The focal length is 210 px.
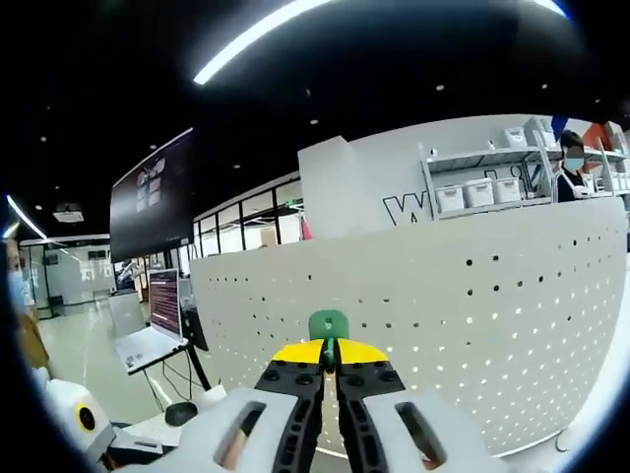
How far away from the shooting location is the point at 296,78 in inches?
69.48

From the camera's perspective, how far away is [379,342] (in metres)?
0.184

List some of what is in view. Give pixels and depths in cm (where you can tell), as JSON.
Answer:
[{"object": "large dark screen", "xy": [148, 207]}, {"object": "laptop", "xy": [148, 330]}, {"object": "green hook", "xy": [328, 327], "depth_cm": 12.2}]

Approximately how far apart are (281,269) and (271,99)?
2.613 m

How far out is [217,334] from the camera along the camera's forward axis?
0.319 metres

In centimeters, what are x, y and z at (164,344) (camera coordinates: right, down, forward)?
(-54.4, 34.4, 47.9)

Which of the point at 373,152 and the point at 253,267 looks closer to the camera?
the point at 253,267

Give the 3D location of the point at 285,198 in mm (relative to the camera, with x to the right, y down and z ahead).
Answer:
(-754, -812, 3768)

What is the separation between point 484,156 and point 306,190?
2.333 metres

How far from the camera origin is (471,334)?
0.143 meters

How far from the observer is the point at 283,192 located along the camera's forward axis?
377.2 centimetres

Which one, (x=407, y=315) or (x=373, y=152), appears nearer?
(x=407, y=315)

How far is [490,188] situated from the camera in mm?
1473

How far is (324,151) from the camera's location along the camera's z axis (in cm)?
277.1

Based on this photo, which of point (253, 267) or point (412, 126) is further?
point (412, 126)

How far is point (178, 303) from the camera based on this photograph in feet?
1.725

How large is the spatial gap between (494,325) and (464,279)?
59 millimetres

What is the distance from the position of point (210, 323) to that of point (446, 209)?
1.992 metres
